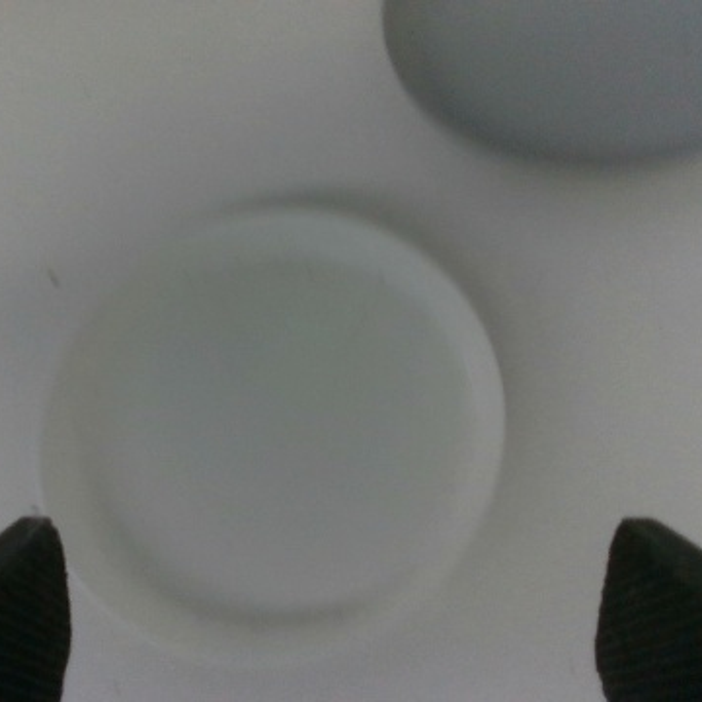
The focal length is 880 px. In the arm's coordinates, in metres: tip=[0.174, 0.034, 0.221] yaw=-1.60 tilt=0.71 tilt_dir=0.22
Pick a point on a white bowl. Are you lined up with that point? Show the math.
White bowl: pixel (275, 412)
Going straight down, the gripper lands at: (434, 630)
Error right in the picture ≈ -0.059 m
Error up in the picture ≈ 0.084 m
Picture right, in the arm's axes = (cos(yaw), sin(yaw)) = (cos(-1.60), sin(-1.60)) = (-0.029, -1.000)
Picture up, in the arm's axes = (-sin(yaw), cos(yaw)) = (1.000, -0.029)
Move = error right × picture right + error up × picture up = -0.059 × (-0.029, -1.000) + 0.084 × (1.000, -0.029) = (0.086, 0.057) m
Target = tip + move = (0.174, 0.034) + (0.086, 0.057) = (0.260, 0.091) m
Length of the move = √(0.086² + 0.057²) = 0.103 m
Lined up (within 0.02 m)? 0.103 ≥ 0.02, so no
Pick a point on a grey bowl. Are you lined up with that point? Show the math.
Grey bowl: pixel (605, 69)
Going straight down, the gripper lands at: (434, 630)
Error right in the picture ≈ 0.084 m
Error up in the picture ≈ 0.231 m
Picture right, in the arm's axes = (cos(yaw), sin(yaw)) = (cos(-1.60), sin(-1.60)) = (-0.029, -1.000)
Picture up, in the arm's axes = (-sin(yaw), cos(yaw)) = (1.000, -0.029)
Move = error right × picture right + error up × picture up = 0.084 × (-0.029, -1.000) + 0.231 × (1.000, -0.029) = (0.229, -0.091) m
Target = tip + move = (0.174, 0.034) + (0.229, -0.091) = (0.403, -0.057) m
Length of the move = √(0.229² + (-0.091)²) = 0.246 m
Lined up (within 0.02 m)? 0.246 ≥ 0.02, so no
